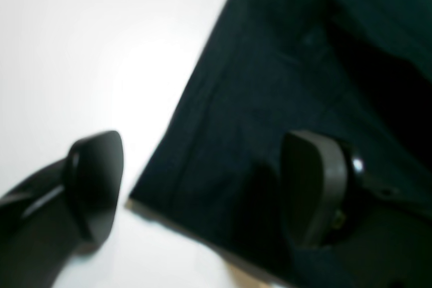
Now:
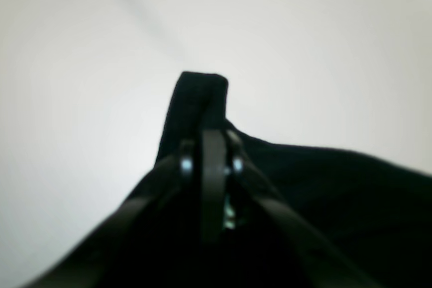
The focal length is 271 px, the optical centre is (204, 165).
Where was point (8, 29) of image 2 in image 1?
out of view
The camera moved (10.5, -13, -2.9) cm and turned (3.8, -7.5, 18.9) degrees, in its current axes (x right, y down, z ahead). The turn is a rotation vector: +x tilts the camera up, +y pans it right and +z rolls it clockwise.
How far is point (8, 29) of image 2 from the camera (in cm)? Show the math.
In image 1: out of view, so can't triangulate
Depth by eye ≈ 22.5 cm
